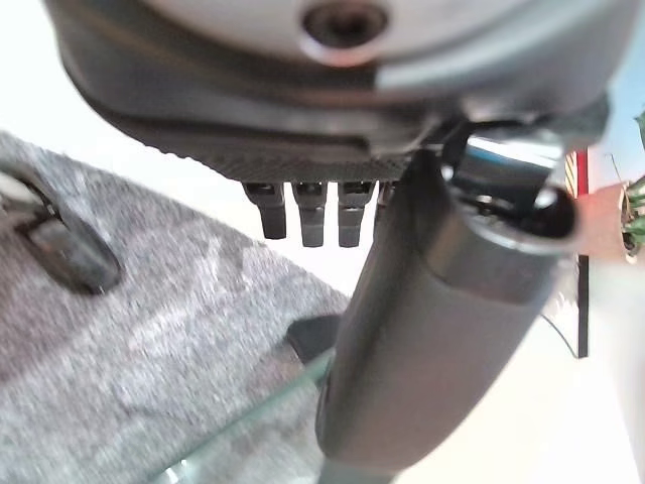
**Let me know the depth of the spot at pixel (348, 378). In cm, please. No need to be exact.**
The spot at pixel (348, 378) sits about 8cm away.

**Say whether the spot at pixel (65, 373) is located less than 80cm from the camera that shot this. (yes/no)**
yes

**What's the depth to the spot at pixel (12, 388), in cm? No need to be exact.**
I'd estimate 36cm.

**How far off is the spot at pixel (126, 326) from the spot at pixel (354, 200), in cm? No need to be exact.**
I'd say 43cm.

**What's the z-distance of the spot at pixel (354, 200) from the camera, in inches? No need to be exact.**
Close to 6in.

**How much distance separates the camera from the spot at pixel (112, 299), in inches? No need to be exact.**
Looks like 16in.

